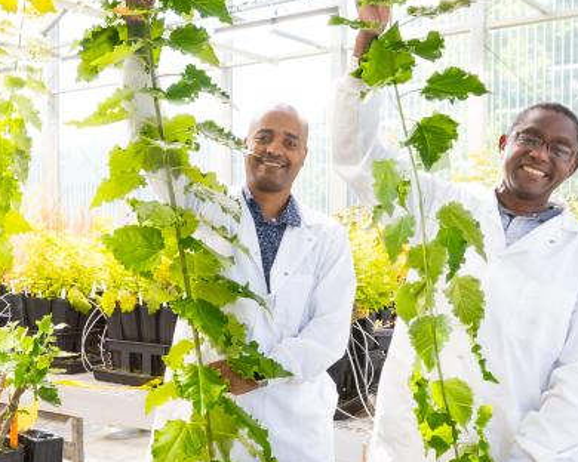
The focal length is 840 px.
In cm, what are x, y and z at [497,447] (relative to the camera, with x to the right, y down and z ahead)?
(45, 47, 182)

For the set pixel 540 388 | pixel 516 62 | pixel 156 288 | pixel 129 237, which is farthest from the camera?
pixel 516 62

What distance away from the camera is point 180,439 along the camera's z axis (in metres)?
1.14

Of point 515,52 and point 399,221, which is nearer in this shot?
point 399,221

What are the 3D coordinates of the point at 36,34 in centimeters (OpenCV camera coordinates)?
(-41, -32, 134)

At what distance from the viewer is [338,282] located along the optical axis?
2.01 metres

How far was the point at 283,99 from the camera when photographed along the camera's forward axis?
80.6 inches

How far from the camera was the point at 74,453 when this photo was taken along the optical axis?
3.42m

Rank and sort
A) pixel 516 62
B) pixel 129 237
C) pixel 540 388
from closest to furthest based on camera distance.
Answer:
pixel 129 237 → pixel 540 388 → pixel 516 62

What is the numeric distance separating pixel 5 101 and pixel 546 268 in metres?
1.20

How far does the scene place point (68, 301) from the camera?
303cm

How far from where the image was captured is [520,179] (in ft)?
6.25

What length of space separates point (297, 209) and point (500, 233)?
49 cm

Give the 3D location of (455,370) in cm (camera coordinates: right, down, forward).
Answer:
(37, 31, 187)

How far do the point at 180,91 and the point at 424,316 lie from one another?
1.53 ft

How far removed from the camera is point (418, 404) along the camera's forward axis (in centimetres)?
123

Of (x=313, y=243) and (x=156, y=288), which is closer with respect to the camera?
(x=156, y=288)

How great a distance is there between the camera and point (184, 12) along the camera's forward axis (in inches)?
39.4

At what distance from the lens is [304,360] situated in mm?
1867

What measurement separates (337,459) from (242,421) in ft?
5.07

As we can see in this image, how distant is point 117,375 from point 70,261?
44 cm

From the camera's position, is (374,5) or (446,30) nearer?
(374,5)

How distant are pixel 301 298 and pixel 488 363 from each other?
1.49ft
